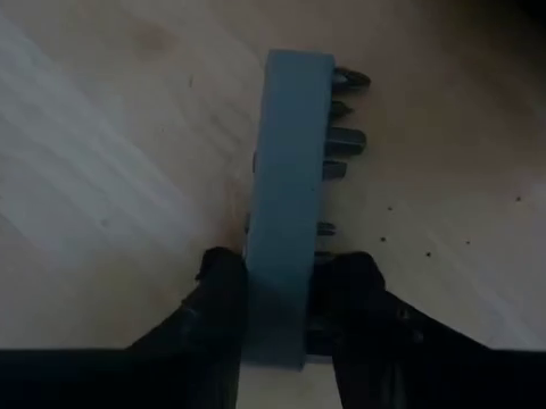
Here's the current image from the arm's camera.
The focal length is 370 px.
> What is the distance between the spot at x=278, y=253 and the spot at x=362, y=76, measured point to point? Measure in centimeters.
About 5.3 centimeters
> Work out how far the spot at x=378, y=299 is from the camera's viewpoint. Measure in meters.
About 0.077 meters
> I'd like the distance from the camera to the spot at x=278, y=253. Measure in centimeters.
About 9.4 centimeters
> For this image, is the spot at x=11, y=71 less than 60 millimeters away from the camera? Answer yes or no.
No
